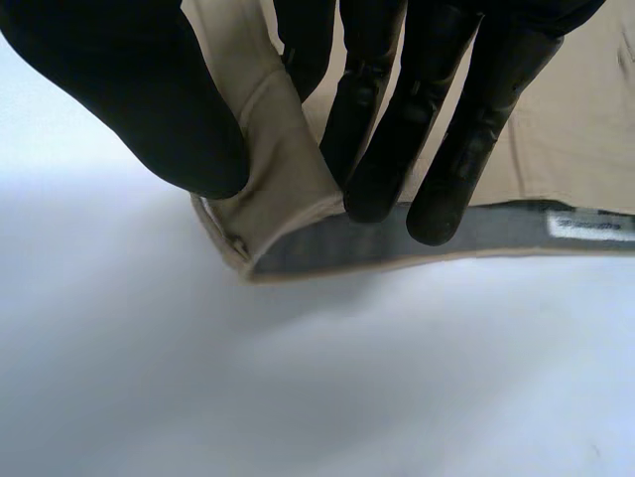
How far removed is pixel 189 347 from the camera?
177 mm

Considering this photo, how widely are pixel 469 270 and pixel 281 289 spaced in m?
0.104

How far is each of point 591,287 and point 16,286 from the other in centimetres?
30.4

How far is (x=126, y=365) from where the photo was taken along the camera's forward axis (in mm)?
171

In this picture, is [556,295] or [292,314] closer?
[292,314]

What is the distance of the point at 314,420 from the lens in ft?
0.582

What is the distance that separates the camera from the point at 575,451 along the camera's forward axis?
19.7 cm

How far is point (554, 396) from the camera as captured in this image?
203 mm

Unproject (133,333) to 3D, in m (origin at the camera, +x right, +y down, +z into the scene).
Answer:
(-0.081, 0.044, 0.174)

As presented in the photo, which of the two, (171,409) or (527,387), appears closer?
(171,409)

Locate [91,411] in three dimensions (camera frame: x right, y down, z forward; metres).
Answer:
(-0.094, 0.075, 0.164)

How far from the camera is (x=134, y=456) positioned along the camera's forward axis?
0.532 feet

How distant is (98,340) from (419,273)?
0.157m

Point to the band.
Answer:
[417, 244]

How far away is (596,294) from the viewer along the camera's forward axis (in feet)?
0.756

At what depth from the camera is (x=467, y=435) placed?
0.618 ft

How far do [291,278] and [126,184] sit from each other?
0.093 metres
